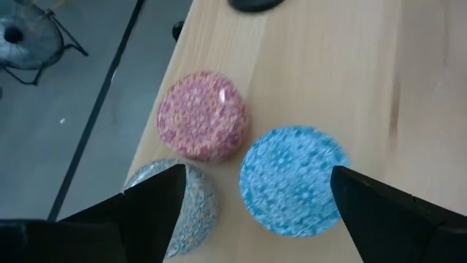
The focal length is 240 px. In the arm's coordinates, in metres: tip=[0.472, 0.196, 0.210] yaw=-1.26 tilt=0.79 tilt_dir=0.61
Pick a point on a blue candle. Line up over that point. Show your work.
Blue candle: pixel (292, 179)
Spot straight below the gripper: (267, 185)
Error right in the image ≈ 0.015 m
Error up in the image ≈ 0.003 m
Image right, in the arm's axes = (cos(yaw), sin(yaw)) = (cos(-1.26), sin(-1.26)) = (0.306, -0.952)
Image up, in the arm's axes = (-sin(yaw), cos(yaw)) = (0.952, 0.306)
Move = error right × image right + error up × image up = 0.015 × (0.306, -0.952) + 0.003 × (0.952, 0.306) = (0.007, -0.013) m
Goal = tip + move = (0.472, 0.196) + (0.007, -0.013) = (0.479, 0.183) m
Length of the move = √(0.007² + (-0.013)²) = 0.015 m
Already lined up (within 0.02 m)? 0.015 < 0.02, so yes
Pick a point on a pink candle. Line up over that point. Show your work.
Pink candle: pixel (201, 115)
Spot straight below the gripper: (267, 185)
Error right in the image ≈ -0.042 m
Error up in the image ≈ 0.048 m
Image right, in the arm's axes = (cos(yaw), sin(yaw)) = (cos(-1.26), sin(-1.26)) = (0.306, -0.952)
Image up, in the arm's axes = (-sin(yaw), cos(yaw)) = (0.952, 0.306)
Move = error right × image right + error up × image up = -0.042 × (0.306, -0.952) + 0.048 × (0.952, 0.306) = (0.033, 0.055) m
Goal = tip + move = (0.472, 0.196) + (0.033, 0.055) = (0.505, 0.251) m
Length of the move = √(0.033² + 0.055²) = 0.064 m
Already lined up (within 0.02 m)? 0.064 ≥ 0.02, so no
